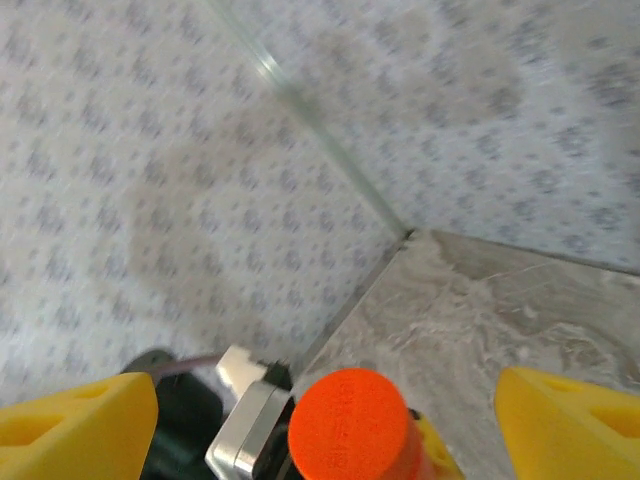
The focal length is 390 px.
I'd like to know which is nearer the camera: the point at [337, 116] or the point at [450, 104]. Answer in a sentence.
That's the point at [450, 104].
I'd like to know which is nearer the camera: the point at [306, 177] or the point at [539, 148]. Answer in a sentence.
That's the point at [539, 148].
I'd like to know which is nearer the camera: the point at [37, 393] or the point at [561, 344]. Answer in a sentence.
That's the point at [561, 344].
What's the camera's distance to the point at [265, 123]? Answer in a sentence.
I'd estimate 31.1 in.
